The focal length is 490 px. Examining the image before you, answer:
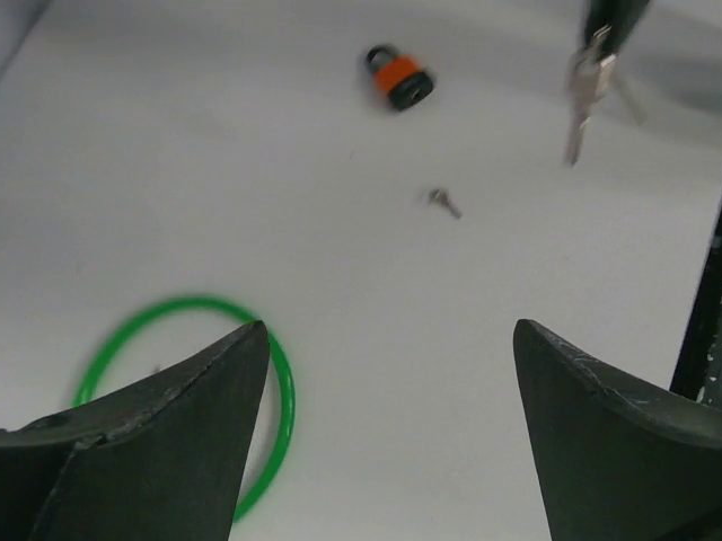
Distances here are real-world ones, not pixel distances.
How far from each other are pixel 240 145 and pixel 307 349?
0.207 m

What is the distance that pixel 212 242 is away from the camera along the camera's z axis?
1.492 ft

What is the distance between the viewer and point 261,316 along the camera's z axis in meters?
0.435

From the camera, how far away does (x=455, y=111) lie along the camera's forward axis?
0.463 metres

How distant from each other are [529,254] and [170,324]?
1.065 ft

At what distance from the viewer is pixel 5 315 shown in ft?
1.501

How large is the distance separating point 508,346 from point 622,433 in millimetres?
345

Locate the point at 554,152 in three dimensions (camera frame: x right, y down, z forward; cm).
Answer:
(18.3, -11.1, 44.4)

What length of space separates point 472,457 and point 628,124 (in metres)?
0.341

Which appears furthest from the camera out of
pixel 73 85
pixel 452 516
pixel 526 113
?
pixel 73 85

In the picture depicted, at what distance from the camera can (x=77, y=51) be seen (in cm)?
51.7

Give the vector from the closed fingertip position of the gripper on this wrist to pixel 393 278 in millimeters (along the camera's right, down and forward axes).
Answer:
(20, -11, 282)

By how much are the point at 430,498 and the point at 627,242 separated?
28.1 centimetres

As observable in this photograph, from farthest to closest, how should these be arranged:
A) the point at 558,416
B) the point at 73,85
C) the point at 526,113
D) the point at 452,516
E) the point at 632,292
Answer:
the point at 73,85, the point at 526,113, the point at 632,292, the point at 452,516, the point at 558,416

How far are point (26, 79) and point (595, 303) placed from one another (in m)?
0.596

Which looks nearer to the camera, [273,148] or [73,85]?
[273,148]

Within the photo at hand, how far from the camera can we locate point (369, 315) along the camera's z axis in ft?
1.397

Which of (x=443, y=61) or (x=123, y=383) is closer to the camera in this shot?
(x=123, y=383)

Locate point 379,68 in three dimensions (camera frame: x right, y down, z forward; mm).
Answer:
(19, -197, 470)

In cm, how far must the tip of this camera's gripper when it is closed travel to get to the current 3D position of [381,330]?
27.5

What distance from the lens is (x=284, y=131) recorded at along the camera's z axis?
0.474m

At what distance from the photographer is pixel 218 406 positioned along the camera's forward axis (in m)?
0.109

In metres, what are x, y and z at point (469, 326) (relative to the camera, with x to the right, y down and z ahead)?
(0.095, 0.048, 0.415)

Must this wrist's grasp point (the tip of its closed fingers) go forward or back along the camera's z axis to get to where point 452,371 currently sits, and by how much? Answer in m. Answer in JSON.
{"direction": "forward", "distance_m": 0.259}

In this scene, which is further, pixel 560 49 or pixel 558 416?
pixel 560 49

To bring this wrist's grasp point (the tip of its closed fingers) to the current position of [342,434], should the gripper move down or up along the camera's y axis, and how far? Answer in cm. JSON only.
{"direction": "down", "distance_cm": 11.9}

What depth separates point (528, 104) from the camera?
0.458m
